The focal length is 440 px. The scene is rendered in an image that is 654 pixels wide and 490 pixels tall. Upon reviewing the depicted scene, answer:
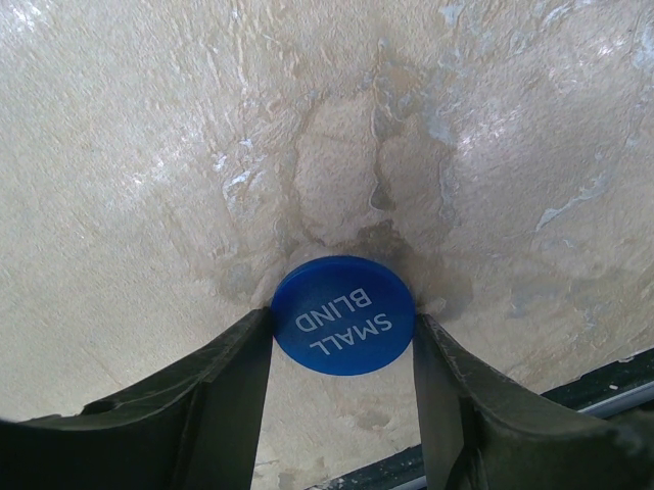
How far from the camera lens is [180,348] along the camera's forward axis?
16.4 centimetres

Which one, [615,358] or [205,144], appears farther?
[615,358]

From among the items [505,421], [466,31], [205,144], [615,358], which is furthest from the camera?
[615,358]

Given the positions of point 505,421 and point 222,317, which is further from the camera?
point 222,317

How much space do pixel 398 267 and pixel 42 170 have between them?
0.11 metres

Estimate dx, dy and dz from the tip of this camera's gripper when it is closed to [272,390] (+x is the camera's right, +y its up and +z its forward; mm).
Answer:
(-26, -31, 24)

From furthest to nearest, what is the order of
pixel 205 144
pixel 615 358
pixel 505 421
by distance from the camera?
1. pixel 615 358
2. pixel 205 144
3. pixel 505 421

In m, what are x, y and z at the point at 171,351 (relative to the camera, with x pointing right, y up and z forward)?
(-0.056, -0.039, 0.165)

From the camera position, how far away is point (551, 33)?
0.337 feet

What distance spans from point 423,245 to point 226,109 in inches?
2.71

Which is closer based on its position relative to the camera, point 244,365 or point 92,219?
point 244,365

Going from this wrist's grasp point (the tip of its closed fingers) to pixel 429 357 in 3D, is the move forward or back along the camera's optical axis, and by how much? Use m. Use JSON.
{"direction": "back", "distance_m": 0.043}

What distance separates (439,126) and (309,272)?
59 millimetres

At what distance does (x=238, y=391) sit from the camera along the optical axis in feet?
0.33

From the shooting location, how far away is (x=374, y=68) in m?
0.11

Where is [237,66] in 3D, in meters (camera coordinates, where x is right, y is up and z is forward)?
(-0.022, 0.045, 0.114)

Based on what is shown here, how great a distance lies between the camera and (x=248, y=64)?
0.11 m

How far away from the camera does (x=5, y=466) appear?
41 mm

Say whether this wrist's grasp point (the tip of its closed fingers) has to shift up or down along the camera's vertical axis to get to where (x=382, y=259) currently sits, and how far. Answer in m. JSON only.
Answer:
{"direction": "up", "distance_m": 0.020}

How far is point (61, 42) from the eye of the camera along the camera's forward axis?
0.12m

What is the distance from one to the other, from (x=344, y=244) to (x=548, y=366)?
0.297 ft

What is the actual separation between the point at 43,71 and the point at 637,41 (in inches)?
5.90

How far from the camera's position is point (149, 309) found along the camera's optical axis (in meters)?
0.16

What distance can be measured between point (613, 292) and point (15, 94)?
0.19 meters

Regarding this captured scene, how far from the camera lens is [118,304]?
0.512 feet

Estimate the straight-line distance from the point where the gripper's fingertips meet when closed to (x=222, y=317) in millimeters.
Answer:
42

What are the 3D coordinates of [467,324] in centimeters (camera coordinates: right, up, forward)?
(4.9, -2.7, 14.8)
